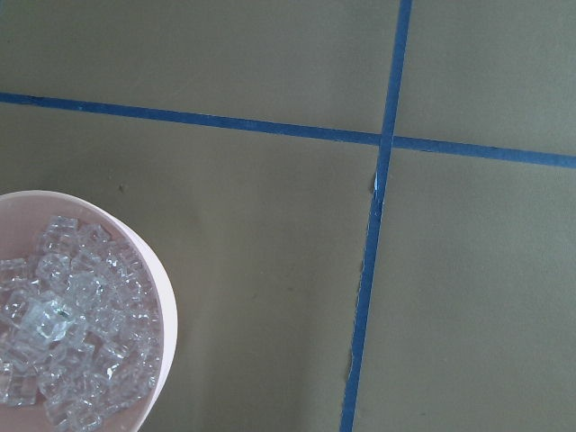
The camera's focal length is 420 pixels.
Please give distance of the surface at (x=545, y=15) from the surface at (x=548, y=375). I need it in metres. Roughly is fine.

0.30 metres

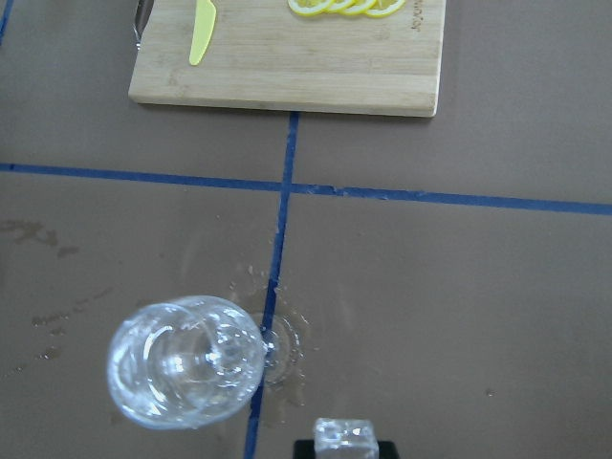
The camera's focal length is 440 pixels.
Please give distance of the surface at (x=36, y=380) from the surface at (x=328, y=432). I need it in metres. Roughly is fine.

0.41 metres

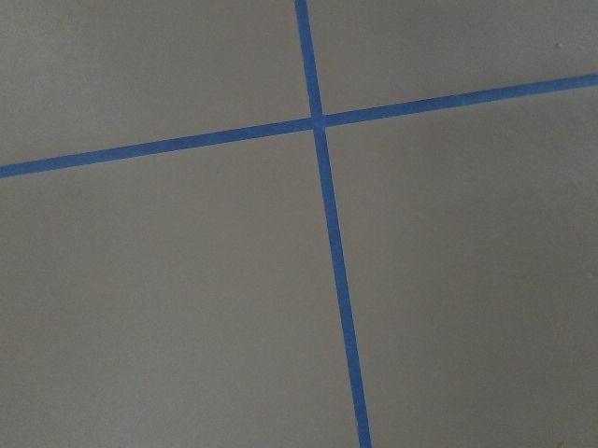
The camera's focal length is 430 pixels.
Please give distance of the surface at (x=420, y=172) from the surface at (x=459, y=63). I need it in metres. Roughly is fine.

0.09 metres

